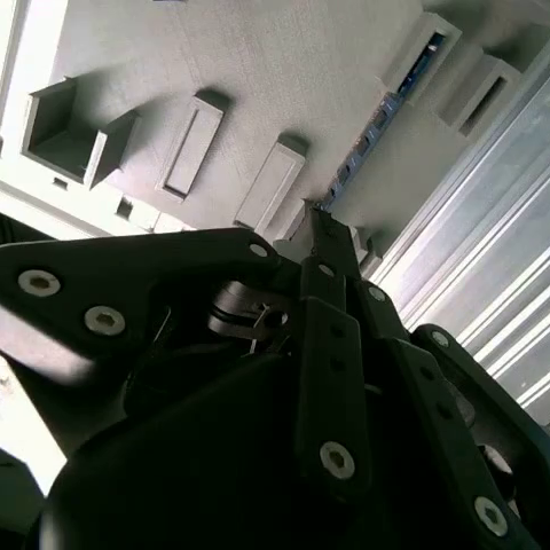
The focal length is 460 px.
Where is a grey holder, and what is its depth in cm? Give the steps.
Location: (83, 155)
Endpoints: (28, 108), (121, 158)
Size in pixels = sqrt((121 - 28)**2 + (158 - 108)**2) = 106 px
Actual size ~ 5.1 cm
Distance from the camera = focal length * actual size / size in pixels = 460 * 5.1 / 106 = 22.1 cm
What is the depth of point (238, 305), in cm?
11.5
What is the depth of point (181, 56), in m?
0.226
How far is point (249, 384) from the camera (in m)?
0.081
